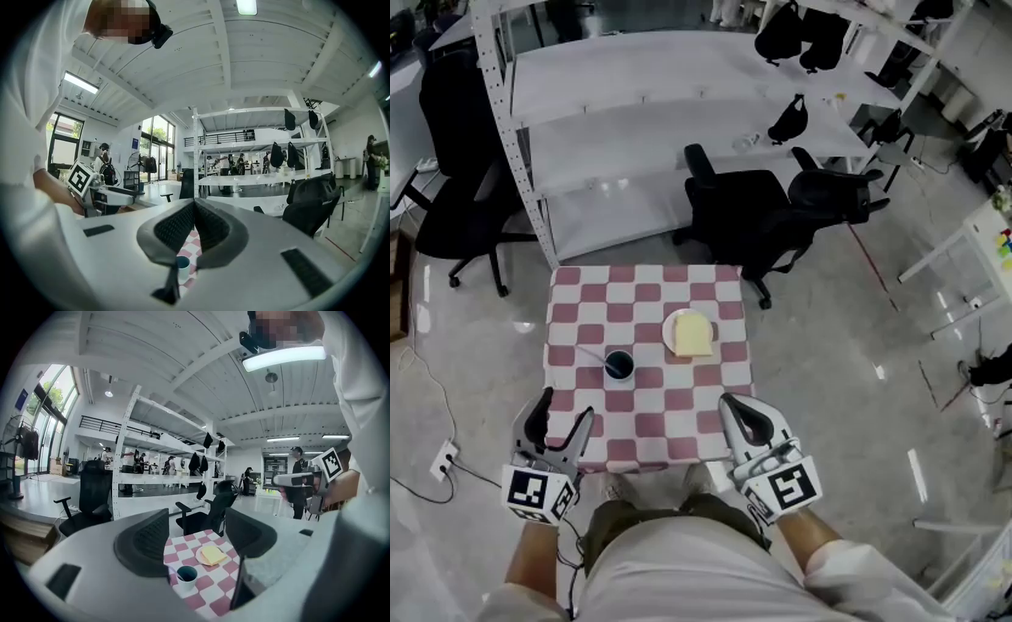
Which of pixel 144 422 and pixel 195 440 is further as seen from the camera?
pixel 195 440

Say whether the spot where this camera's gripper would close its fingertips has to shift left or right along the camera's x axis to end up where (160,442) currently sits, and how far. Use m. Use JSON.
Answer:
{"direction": "left", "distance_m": 0.389}

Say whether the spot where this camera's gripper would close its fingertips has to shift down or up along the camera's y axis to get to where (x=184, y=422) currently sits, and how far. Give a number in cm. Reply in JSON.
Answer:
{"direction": "up", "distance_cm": 66.4}

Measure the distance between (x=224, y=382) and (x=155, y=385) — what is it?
4.263 ft

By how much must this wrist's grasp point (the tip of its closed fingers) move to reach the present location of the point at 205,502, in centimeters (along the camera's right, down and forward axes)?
(13.8, 59.5, 137.0)

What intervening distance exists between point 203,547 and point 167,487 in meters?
3.739

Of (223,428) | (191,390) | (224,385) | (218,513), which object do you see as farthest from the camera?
(223,428)

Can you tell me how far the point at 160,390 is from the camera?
1.359 m

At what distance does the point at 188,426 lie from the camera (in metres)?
1.338

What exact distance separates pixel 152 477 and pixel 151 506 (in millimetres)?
373

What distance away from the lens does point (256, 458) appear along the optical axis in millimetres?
4489

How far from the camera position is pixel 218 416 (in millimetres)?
2571

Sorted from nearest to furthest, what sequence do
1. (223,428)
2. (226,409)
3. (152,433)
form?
(226,409) → (223,428) → (152,433)

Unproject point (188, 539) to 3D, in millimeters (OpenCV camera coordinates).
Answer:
(-52, 531, 549)

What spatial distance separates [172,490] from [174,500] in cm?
224.6

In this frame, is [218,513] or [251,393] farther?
[251,393]

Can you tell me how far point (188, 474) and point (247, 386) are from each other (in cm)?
373.1

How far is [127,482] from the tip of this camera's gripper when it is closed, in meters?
0.849

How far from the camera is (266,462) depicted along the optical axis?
4568mm

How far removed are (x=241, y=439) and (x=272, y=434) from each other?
4.845 ft

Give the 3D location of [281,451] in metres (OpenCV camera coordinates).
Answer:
(4.927, -0.791, 4.181)

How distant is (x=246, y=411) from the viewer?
2.137 meters

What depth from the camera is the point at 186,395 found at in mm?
1749

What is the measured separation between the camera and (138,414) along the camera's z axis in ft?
3.297

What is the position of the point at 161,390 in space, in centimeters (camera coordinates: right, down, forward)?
(-64.3, -138.7, 136.6)

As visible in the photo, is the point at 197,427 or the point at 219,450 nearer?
the point at 197,427

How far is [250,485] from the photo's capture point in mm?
4534
